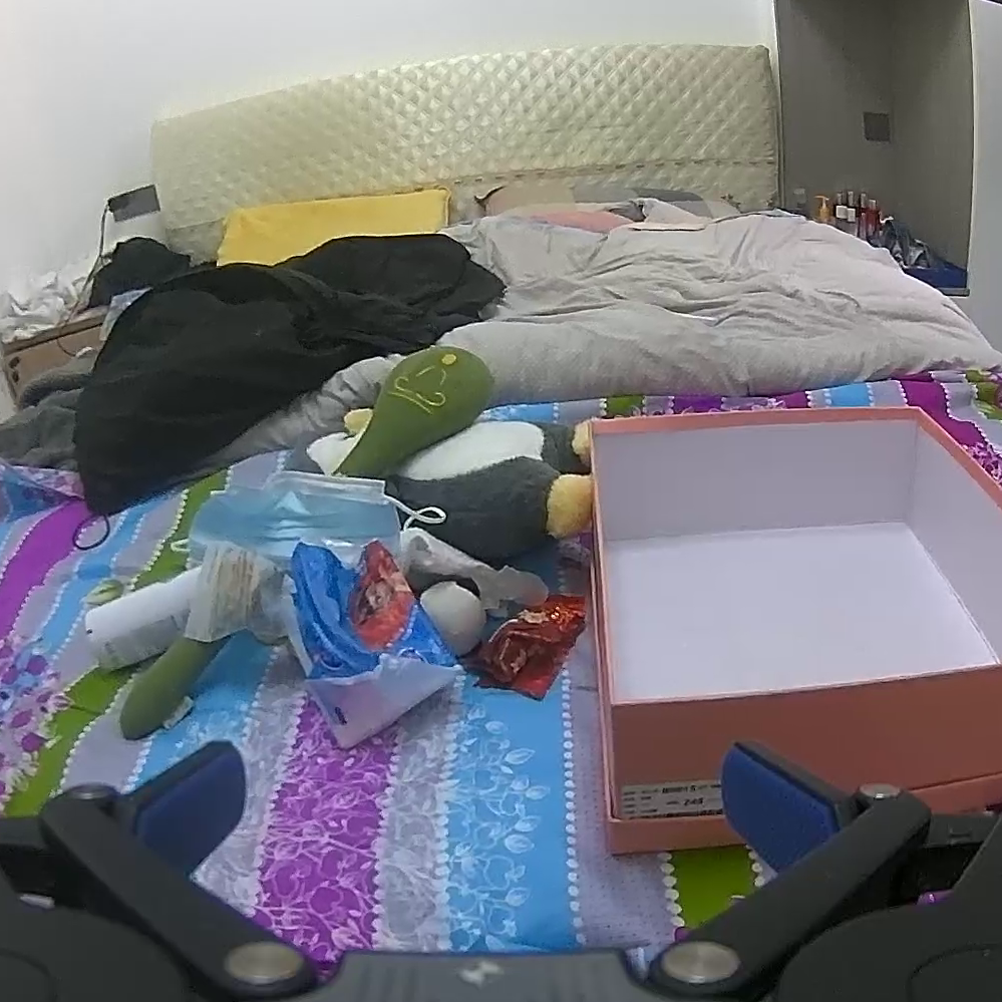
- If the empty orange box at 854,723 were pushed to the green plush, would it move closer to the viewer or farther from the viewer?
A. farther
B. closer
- A
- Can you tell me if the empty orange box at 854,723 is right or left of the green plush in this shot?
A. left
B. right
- B
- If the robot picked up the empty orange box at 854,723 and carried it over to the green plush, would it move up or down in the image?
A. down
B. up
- B
